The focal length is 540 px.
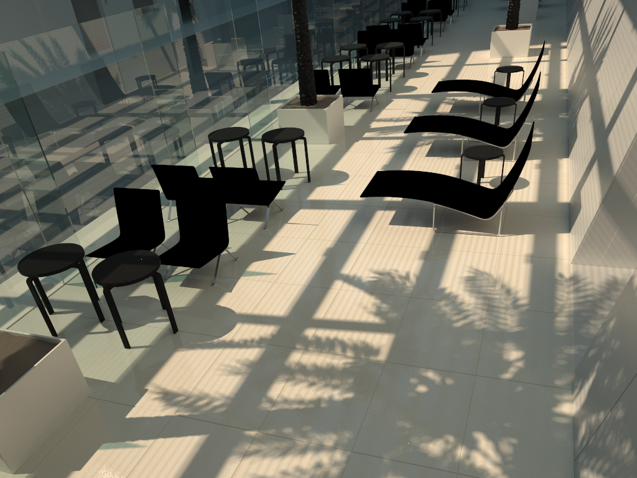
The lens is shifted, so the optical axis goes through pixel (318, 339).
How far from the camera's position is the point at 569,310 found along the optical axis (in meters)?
5.49

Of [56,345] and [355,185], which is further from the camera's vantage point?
[355,185]

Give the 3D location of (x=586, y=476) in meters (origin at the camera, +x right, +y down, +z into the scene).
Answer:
(1.82, 0.93, 3.68)

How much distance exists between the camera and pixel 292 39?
39.9ft

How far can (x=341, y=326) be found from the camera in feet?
18.5

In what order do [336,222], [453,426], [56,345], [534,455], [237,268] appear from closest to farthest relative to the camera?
1. [534,455]
2. [453,426]
3. [56,345]
4. [237,268]
5. [336,222]

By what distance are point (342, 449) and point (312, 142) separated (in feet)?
25.3

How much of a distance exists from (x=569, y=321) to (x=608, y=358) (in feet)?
4.73

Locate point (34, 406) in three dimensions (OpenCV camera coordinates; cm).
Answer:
(-237, 56, 453)

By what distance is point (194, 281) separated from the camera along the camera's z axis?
666cm

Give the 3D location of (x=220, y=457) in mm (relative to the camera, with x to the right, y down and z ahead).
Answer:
(-789, 943, 4369)

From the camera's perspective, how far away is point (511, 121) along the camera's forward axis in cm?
1046

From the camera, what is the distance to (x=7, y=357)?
4.66 m

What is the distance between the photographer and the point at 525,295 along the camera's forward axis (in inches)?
228

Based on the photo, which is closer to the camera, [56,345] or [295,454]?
[295,454]

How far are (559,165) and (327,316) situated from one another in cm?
519

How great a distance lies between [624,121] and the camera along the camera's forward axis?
583cm

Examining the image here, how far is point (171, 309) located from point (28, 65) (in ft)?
10.5

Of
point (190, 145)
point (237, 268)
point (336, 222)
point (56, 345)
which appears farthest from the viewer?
point (190, 145)

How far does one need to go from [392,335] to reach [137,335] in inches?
108

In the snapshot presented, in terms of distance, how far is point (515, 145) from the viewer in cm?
866

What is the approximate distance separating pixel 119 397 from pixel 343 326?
2.29m
